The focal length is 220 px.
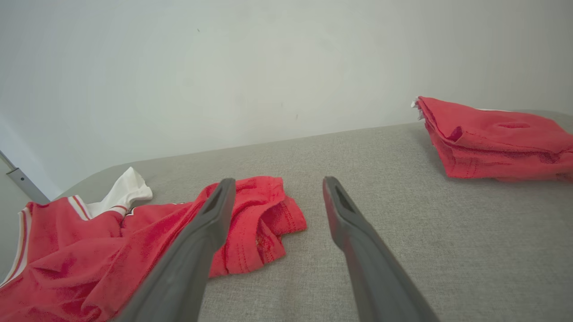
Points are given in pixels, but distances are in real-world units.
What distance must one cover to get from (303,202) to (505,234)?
17.9cm

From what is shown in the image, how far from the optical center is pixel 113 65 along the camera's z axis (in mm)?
591

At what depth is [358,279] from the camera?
0.226 ft

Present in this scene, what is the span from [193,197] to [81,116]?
0.707m

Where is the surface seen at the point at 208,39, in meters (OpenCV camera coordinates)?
(-0.190, -0.332, 0.518)

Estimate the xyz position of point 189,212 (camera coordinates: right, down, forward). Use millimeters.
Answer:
(-90, 32, 199)

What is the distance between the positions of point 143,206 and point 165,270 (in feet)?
0.932

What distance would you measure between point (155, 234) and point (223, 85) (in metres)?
0.479

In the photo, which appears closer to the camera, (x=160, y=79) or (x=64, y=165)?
(x=160, y=79)

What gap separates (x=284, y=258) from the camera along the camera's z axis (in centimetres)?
19.8

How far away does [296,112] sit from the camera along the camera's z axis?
57.3 cm

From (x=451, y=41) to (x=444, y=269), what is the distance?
49.9cm

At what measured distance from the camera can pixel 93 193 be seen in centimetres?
42.1

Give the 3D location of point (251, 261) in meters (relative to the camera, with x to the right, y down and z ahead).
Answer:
(-0.029, 0.069, 0.178)

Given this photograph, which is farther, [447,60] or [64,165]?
[64,165]

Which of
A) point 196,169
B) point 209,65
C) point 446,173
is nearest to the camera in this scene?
point 446,173

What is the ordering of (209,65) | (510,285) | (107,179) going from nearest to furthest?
(510,285)
(107,179)
(209,65)

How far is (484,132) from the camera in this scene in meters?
0.204

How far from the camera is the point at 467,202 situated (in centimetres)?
20.4

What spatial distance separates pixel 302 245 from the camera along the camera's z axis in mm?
205

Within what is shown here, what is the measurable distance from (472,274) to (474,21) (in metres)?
0.520

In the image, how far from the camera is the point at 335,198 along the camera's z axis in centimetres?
9.5

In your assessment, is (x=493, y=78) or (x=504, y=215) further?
(x=493, y=78)
